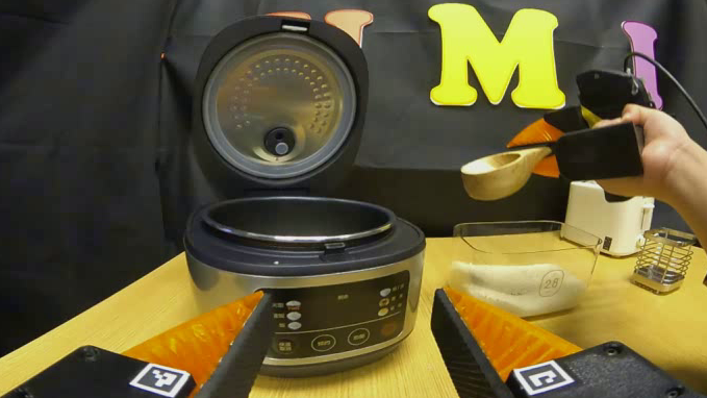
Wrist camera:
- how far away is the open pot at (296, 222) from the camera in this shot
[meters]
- 0.380 meters
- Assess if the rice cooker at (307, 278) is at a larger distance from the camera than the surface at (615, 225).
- No
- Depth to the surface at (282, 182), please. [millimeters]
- 398 millimeters
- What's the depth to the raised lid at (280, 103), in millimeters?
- 369 millimeters
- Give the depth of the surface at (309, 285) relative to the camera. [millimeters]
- 204 millimeters
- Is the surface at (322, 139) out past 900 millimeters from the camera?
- No
